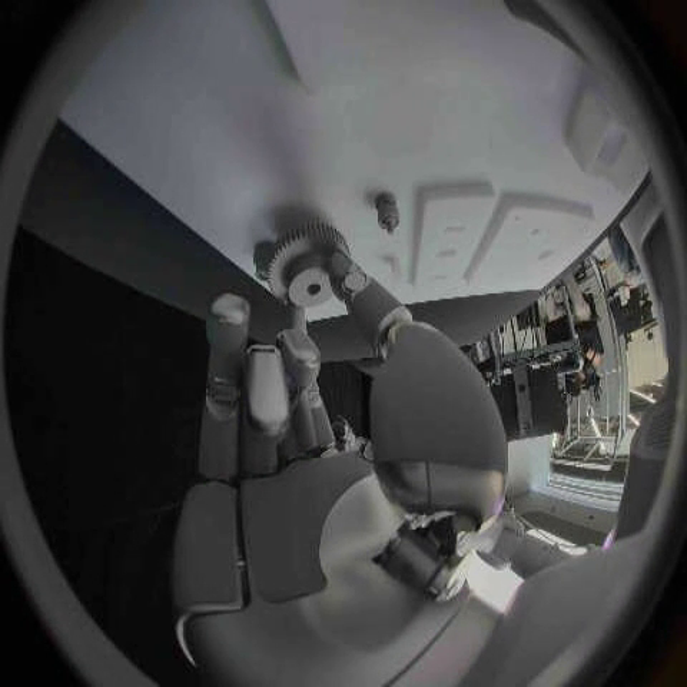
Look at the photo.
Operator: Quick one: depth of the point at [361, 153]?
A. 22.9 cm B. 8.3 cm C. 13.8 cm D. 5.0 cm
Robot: B
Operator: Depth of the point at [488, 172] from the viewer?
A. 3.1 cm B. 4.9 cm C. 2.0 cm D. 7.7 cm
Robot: D
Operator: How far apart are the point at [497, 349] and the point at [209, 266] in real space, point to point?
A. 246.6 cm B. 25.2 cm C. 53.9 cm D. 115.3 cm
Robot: D
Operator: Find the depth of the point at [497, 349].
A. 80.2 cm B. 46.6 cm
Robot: A
